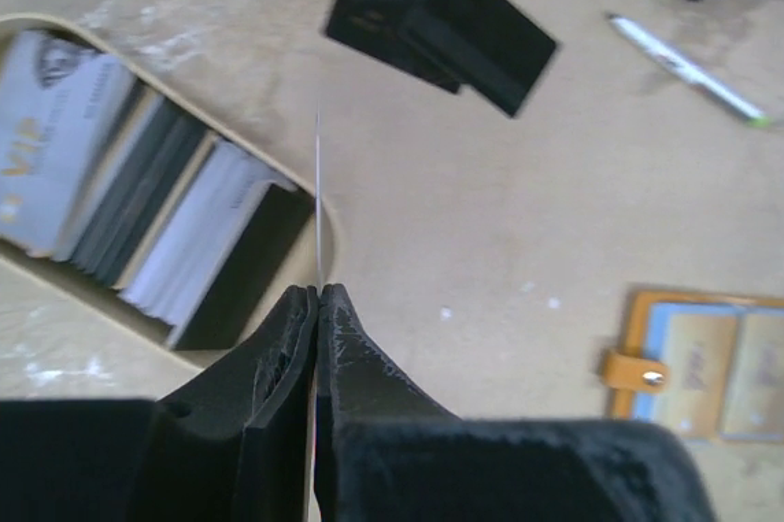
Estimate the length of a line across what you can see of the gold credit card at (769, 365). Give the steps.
True size ~ 9.3 cm
Opposite edges: (754, 440), (781, 310)
Size in pixels = sqrt((781 - 754)**2 + (440 - 310)**2) = 133 px
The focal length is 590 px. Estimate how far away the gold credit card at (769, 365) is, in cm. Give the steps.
Depth = focal length * true size / size in pixels = 590 * 9.3 / 133 = 41.3 cm
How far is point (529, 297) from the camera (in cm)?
35.8
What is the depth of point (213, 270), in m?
0.250
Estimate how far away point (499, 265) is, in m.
0.351
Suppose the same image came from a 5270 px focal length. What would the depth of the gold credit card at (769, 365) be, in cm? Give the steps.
Depth = focal length * true size / size in pixels = 5270 * 9.3 / 133 = 368.5 cm
